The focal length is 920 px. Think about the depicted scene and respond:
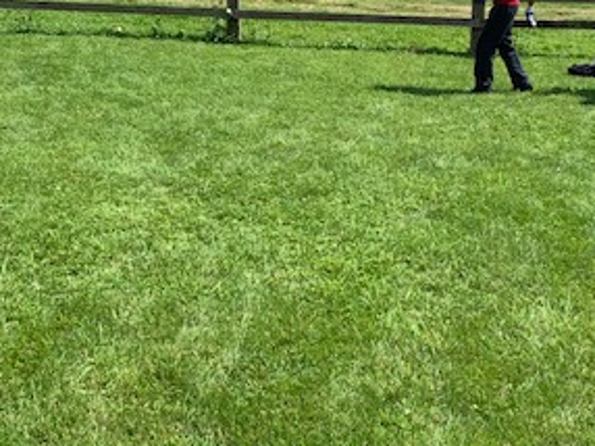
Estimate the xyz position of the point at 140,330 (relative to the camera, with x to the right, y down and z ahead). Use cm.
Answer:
(-70, 48, 428)

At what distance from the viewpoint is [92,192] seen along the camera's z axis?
591cm

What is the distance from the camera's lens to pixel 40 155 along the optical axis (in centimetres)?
658

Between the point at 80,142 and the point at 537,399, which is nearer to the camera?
the point at 537,399

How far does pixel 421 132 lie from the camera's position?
24.3ft

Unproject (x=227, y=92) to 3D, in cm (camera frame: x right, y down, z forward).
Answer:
(-63, -120, 854)

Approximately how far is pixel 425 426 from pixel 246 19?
356 inches

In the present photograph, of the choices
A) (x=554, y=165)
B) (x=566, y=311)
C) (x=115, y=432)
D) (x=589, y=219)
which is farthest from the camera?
(x=554, y=165)

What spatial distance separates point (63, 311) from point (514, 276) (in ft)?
7.39

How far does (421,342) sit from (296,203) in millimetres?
1884

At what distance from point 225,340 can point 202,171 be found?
7.83 feet

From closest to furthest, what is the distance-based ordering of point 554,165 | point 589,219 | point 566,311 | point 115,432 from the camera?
point 115,432, point 566,311, point 589,219, point 554,165

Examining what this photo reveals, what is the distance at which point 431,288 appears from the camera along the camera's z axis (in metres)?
4.68

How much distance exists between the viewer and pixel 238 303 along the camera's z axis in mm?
4518

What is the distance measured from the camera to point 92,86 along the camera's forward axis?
856cm

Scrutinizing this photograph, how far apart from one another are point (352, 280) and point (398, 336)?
64cm

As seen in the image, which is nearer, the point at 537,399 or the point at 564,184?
the point at 537,399

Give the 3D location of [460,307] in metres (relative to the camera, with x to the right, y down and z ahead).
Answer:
(0.80, 0.41, 4.47)

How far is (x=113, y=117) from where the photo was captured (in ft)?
24.8

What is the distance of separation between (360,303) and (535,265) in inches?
41.9

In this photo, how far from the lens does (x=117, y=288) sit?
4679mm

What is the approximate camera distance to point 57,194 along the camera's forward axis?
19.2ft

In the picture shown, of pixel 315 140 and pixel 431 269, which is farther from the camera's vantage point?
pixel 315 140
